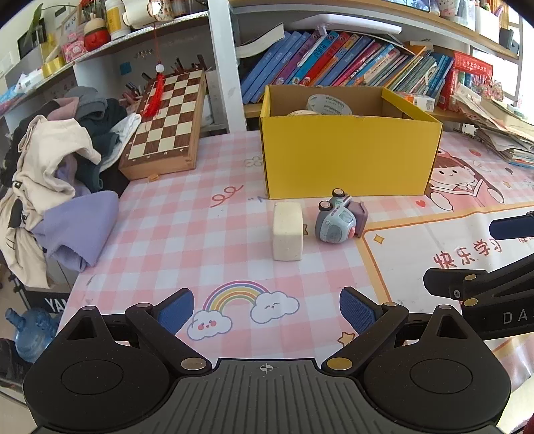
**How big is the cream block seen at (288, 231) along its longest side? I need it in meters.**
roughly 0.063 m

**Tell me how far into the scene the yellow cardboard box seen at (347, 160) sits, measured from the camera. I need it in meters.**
roughly 0.294 m

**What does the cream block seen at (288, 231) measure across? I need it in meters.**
roughly 0.030 m

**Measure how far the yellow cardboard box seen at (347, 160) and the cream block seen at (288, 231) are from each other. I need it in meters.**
roughly 0.132 m

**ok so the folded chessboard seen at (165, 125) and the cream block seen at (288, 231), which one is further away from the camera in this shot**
the folded chessboard

